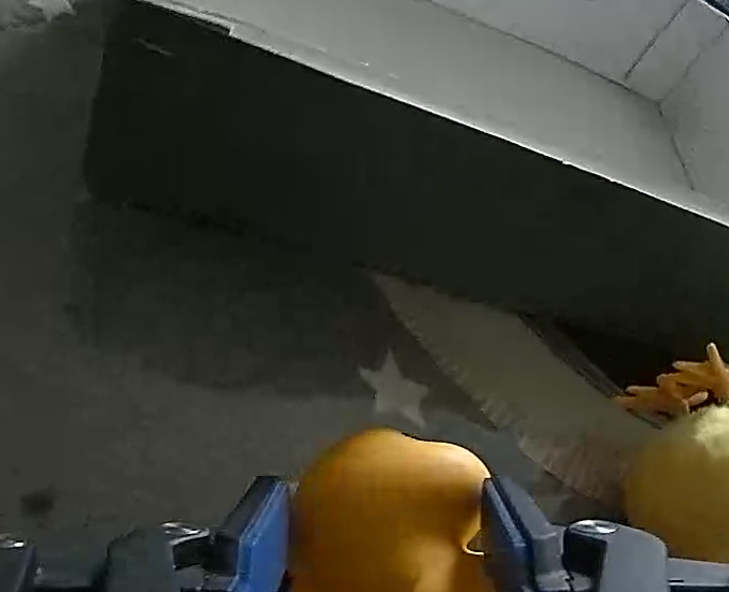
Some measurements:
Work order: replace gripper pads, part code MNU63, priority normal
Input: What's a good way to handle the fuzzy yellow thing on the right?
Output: Gently, without pulling its orange parts
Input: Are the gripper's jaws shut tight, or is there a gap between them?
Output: The jaws are partly open, with a smooth orange object between them.
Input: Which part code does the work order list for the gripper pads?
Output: The part code listed is MNU63.
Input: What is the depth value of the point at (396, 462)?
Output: ~14.9 centimetres
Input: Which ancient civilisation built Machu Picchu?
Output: The Inca
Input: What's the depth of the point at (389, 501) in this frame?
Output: ~14.5 centimetres
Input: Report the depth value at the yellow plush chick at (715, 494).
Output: ~19.7 centimetres
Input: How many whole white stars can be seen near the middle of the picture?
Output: Just one
